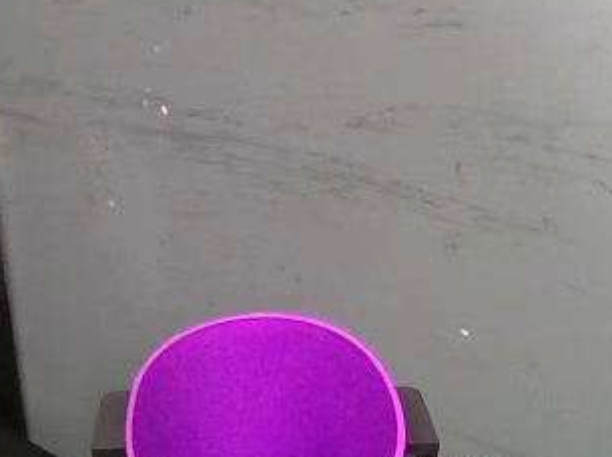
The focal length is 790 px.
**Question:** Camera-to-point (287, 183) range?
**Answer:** Approximately 0.705 metres.

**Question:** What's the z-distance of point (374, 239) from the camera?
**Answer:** Approximately 0.670 metres.

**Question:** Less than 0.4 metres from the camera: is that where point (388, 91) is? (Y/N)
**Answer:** N.

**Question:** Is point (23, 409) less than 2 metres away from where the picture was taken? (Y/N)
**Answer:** Y.

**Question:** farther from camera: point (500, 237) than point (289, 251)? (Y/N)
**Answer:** N.

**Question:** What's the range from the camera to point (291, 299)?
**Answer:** Approximately 0.740 metres.

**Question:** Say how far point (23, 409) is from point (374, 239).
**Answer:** Approximately 0.650 metres.

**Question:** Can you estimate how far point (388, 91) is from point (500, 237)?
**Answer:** Approximately 0.139 metres.

